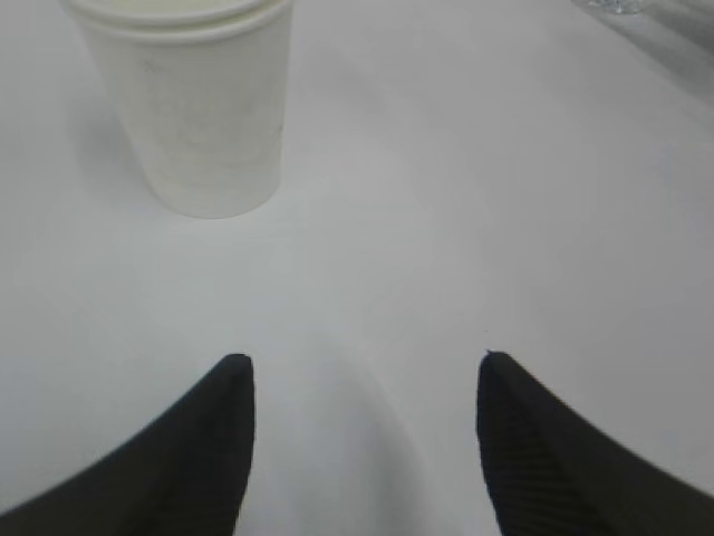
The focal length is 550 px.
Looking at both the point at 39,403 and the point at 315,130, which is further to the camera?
the point at 315,130

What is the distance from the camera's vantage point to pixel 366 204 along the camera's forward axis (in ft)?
0.716

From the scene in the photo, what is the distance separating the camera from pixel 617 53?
1.031 feet

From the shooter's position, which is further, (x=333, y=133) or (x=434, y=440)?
(x=333, y=133)

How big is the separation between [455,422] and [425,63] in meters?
0.196

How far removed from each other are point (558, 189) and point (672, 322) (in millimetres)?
69

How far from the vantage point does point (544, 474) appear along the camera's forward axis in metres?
0.083

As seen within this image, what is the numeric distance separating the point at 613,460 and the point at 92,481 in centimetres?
7.0

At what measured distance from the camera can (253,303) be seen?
0.183m

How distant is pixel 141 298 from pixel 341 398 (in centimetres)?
7.4

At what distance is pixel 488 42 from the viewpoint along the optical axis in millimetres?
308

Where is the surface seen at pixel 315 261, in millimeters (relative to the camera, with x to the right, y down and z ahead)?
(-15, 4, 197)

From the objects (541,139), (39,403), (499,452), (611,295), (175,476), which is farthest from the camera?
(541,139)

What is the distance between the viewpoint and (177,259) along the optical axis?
19.3 centimetres

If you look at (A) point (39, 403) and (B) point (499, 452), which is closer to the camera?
(B) point (499, 452)

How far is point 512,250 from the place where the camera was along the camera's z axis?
20.8cm

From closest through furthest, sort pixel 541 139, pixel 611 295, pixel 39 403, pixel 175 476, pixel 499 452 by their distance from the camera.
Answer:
pixel 175 476 → pixel 499 452 → pixel 39 403 → pixel 611 295 → pixel 541 139

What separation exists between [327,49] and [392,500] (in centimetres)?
22.5

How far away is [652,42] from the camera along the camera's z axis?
326 millimetres

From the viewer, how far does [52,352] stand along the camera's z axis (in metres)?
0.165

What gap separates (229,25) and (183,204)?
0.077m

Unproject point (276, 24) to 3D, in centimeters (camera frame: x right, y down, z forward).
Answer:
(-2.3, -6.4, 15.8)

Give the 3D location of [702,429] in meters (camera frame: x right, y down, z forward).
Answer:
(0.104, 0.054, 0.167)
